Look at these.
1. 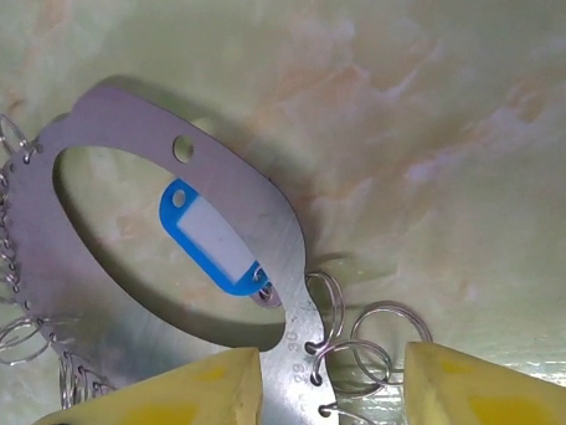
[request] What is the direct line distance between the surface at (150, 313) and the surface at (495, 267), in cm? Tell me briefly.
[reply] 12.4 cm
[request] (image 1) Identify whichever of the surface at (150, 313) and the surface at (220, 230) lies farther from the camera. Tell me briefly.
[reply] The more distant is the surface at (150, 313).
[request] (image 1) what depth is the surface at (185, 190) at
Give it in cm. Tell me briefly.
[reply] The camera is 16.8 cm from the surface at (185, 190).
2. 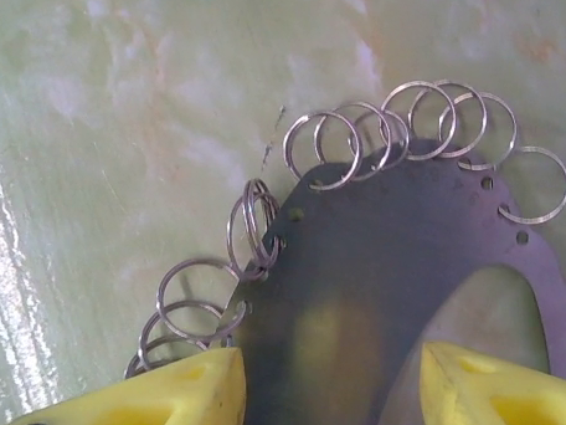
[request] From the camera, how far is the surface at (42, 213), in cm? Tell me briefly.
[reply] 13.7 cm or so.
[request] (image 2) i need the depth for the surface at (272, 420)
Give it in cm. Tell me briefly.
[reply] Depth: 13.7 cm.
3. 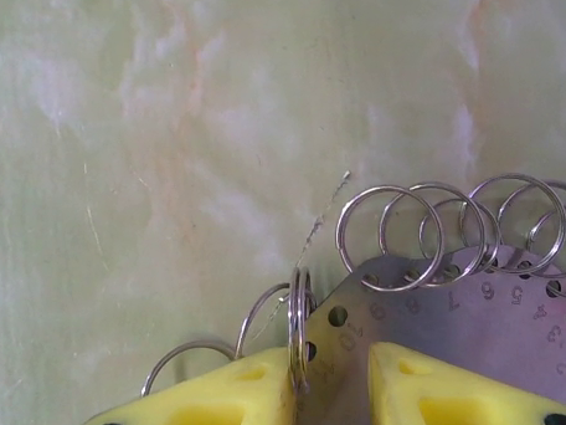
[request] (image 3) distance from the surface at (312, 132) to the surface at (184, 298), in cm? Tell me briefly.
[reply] I'd say 4.4 cm.
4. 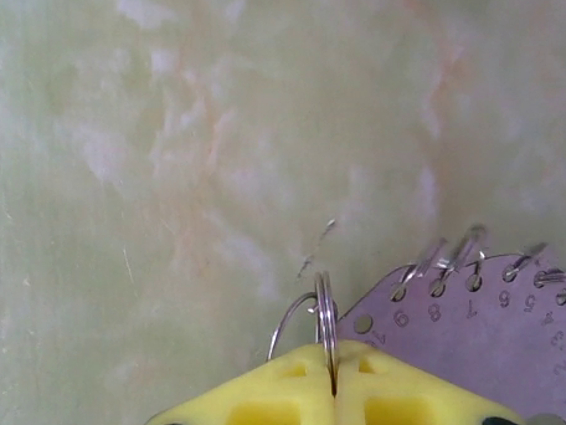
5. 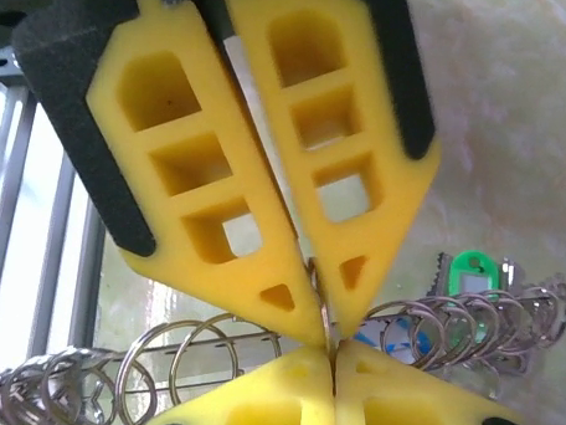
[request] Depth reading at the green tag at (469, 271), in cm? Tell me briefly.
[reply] About 22.0 cm.
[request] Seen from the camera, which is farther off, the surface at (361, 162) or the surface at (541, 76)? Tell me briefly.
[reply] That would be the surface at (541, 76).
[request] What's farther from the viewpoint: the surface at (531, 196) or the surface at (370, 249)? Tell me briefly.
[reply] The more distant is the surface at (531, 196).
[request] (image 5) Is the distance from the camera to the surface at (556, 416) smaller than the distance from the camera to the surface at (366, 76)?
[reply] No.
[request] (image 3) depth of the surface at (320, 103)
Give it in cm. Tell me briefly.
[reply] 10.5 cm from the camera.
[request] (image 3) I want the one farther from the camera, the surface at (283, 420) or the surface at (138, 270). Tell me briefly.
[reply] the surface at (138, 270)
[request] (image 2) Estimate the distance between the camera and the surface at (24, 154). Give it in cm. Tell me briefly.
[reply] The surface at (24, 154) sits about 13.8 cm away.
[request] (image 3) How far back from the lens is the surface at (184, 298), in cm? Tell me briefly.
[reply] It's roughly 10.2 cm from the lens.
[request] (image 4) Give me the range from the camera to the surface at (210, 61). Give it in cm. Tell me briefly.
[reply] Roughly 12.8 cm from the viewpoint.
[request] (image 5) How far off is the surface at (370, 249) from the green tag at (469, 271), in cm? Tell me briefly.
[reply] The distance is about 15.8 cm.
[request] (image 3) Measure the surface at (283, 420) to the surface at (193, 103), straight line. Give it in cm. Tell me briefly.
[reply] approx 6.3 cm
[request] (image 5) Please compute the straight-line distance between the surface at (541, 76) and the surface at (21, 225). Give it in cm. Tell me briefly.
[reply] I get 30.0 cm.
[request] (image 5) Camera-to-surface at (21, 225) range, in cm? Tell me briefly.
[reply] Close to 26.6 cm.
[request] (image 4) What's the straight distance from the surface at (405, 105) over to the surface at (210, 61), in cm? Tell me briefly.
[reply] It comes to 5.6 cm.
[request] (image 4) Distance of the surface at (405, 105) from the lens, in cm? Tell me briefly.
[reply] Depth: 13.7 cm.
